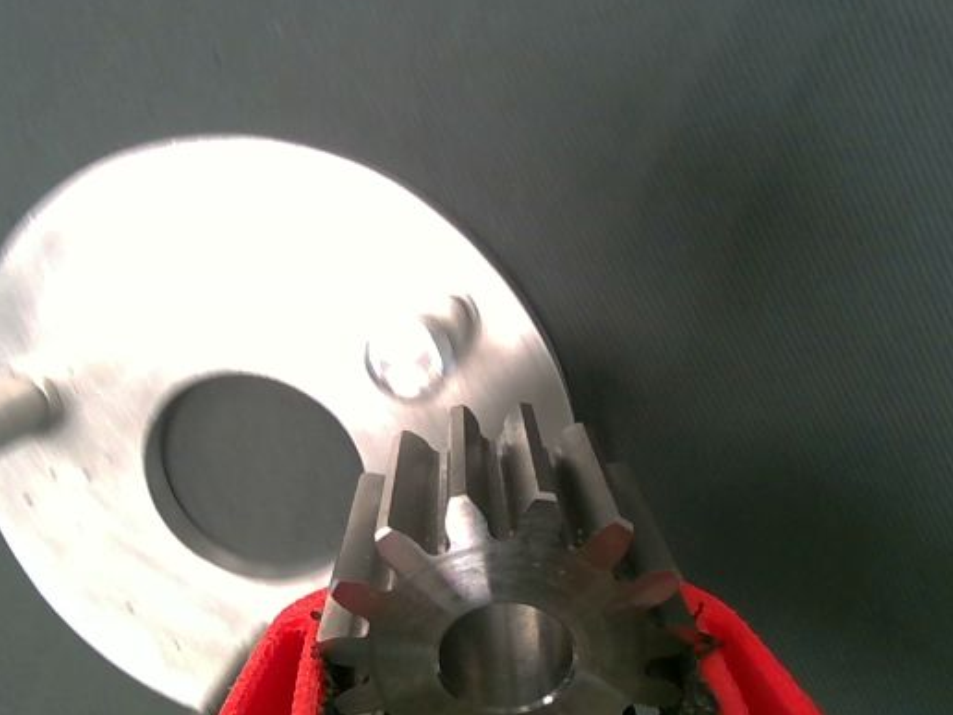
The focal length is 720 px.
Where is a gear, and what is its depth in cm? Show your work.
Pixel: (508, 575)
Edge pixels: (339, 703), (626, 521)
Span in pixels = sqrt((626 - 339)^2 + (703 - 521)^2) = 340 px
True span ≈ 3.8 cm
Distance from the camera = focal length * true span / span in pixels = 720 * 3.8 / 340 = 8.0 cm
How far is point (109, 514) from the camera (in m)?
0.169
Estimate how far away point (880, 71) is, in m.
0.120
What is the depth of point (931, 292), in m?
0.130
